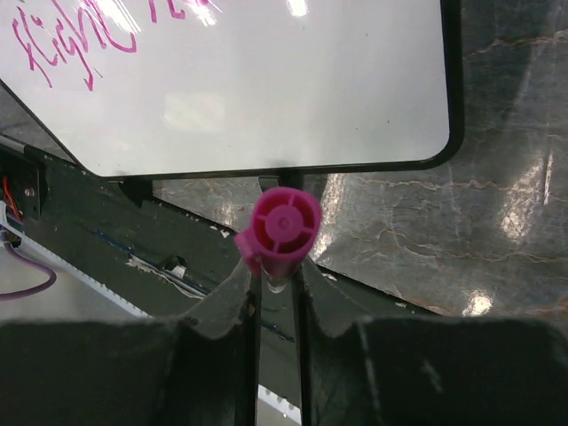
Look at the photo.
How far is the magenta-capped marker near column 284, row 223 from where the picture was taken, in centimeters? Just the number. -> 6.7
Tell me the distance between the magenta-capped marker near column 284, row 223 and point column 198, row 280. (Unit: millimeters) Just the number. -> 250
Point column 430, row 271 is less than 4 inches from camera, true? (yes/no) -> No.
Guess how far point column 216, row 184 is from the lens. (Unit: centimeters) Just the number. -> 27.1
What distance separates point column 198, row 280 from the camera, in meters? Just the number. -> 0.299
